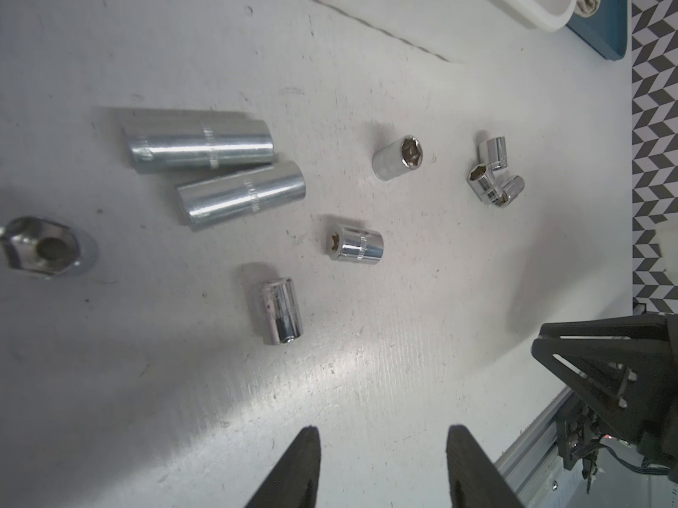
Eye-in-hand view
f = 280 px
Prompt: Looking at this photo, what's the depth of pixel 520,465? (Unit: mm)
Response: 251 mm.

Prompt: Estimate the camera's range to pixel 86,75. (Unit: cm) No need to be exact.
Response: 11 cm.

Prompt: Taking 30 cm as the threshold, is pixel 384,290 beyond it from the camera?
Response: Nope.

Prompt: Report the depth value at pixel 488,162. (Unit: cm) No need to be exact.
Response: 22 cm.

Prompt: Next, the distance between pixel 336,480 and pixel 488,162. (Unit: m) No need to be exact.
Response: 0.23 m.

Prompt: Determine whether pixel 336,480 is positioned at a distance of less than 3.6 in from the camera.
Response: Nope.

